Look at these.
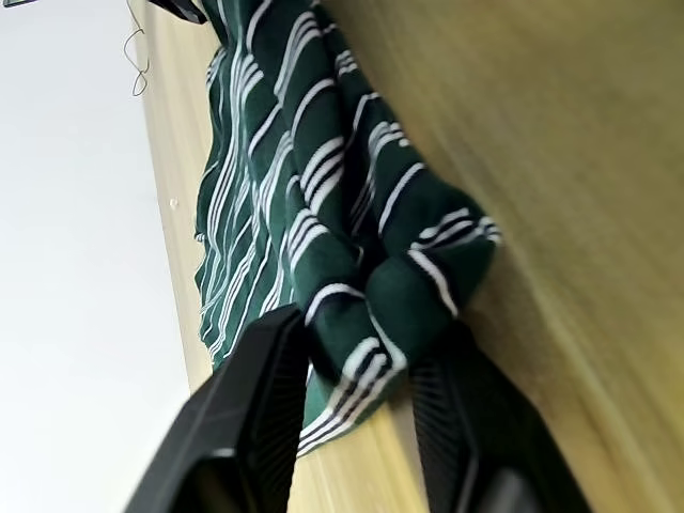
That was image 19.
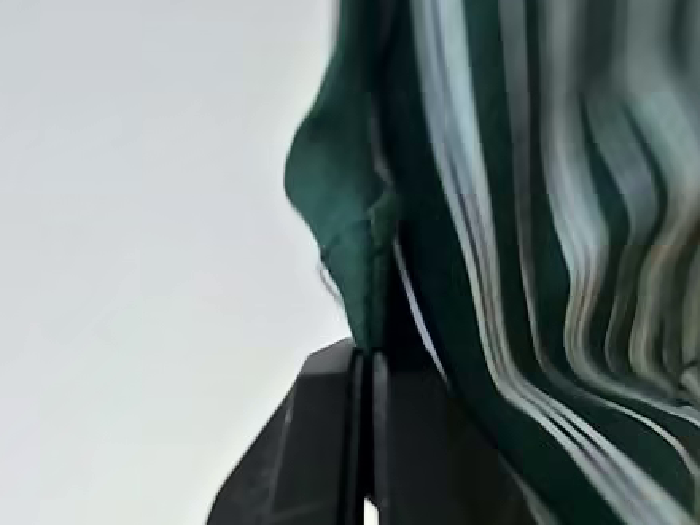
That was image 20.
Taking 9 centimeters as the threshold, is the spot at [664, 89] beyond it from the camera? yes
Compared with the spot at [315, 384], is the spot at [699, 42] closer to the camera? no
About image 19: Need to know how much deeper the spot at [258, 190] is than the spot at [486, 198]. 7.6 centimeters
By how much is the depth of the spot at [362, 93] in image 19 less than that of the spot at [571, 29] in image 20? 7.6 centimeters
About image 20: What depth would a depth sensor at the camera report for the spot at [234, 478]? 6.1 centimeters
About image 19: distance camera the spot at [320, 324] 7.5 centimeters
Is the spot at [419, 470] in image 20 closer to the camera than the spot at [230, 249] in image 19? yes
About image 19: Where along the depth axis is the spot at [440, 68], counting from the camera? 8.4 centimeters
